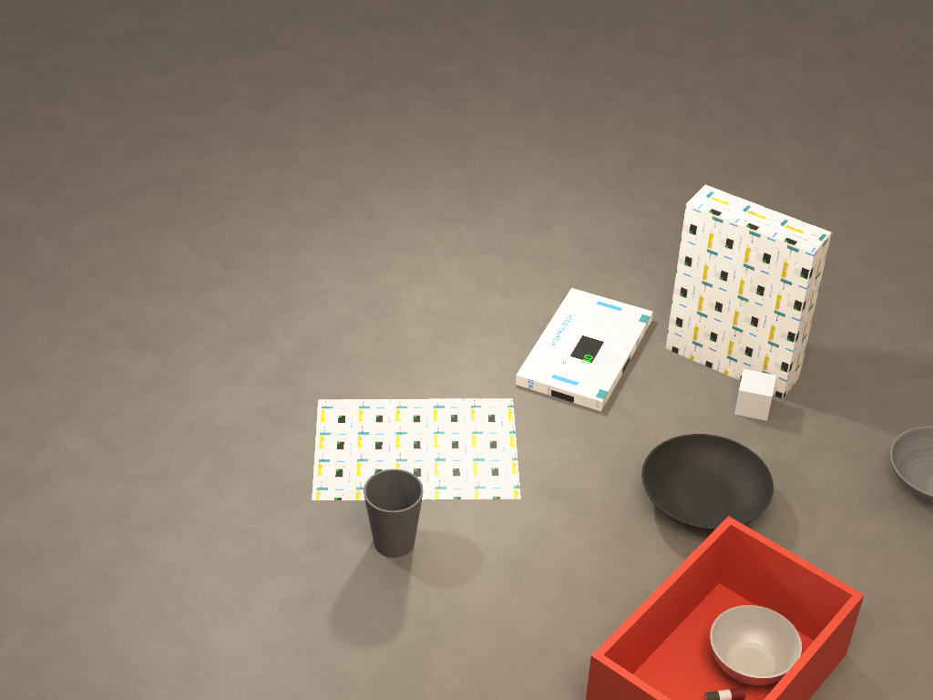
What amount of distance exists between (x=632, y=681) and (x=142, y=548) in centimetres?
71.4

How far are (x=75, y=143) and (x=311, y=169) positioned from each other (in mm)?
449

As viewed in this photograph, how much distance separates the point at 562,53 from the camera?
10.180 feet

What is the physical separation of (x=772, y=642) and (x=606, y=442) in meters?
0.422

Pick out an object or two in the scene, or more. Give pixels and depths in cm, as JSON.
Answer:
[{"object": "box", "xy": [584, 349], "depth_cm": 237.3}, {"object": "block", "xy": [754, 395], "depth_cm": 226.5}]

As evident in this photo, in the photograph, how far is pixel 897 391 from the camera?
234.7 centimetres

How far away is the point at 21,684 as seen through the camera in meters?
1.900

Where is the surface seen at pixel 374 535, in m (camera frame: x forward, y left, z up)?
(2.051, 0.124, -0.251)

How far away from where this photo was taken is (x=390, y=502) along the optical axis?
6.829ft

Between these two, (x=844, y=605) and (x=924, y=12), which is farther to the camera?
(x=924, y=12)

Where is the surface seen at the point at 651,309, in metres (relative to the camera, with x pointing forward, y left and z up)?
(2.485, -0.305, 0.067)

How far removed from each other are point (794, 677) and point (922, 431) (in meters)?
0.586

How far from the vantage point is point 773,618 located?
195.3 centimetres

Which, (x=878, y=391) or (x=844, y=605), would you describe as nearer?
(x=844, y=605)

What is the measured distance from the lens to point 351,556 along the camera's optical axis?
2070 millimetres

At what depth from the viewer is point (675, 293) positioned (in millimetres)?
2334

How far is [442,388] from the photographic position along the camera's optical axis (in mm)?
2329

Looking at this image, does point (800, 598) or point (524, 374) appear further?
point (524, 374)
